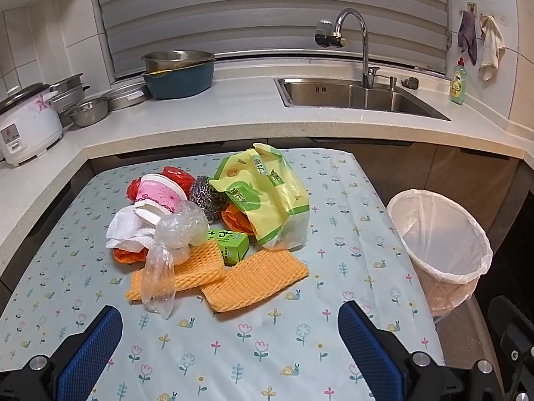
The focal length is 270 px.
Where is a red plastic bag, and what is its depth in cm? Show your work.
Location: (184, 180)
Edges: (166, 166), (190, 187)
Span in pixels = √((190 - 166)² + (187 - 166)²) = 32 px
True span ≈ 5.5 cm
Distance from the camera = focal length · true span / span in pixels = 270 · 5.5 / 32 = 46.4 cm
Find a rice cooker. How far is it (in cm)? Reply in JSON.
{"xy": [24, 121], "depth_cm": 58.3}
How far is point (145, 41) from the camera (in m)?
0.929
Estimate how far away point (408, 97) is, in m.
0.773
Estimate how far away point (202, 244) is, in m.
0.349
